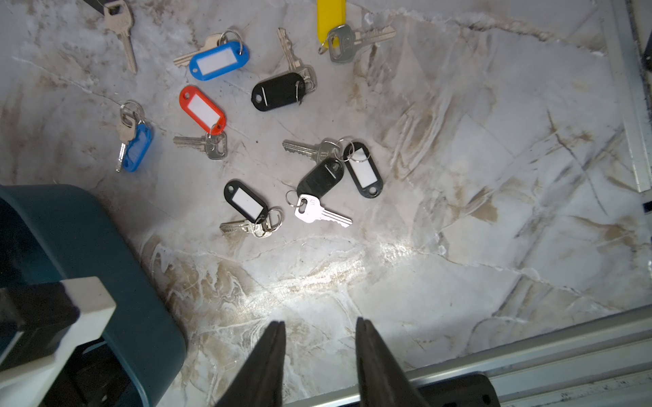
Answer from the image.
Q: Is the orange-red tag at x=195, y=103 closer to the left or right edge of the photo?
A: Left.
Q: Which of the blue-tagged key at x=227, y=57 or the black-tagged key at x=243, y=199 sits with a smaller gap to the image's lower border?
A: The black-tagged key.
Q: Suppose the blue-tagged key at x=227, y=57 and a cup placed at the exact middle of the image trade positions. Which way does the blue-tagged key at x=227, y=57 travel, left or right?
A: Right.
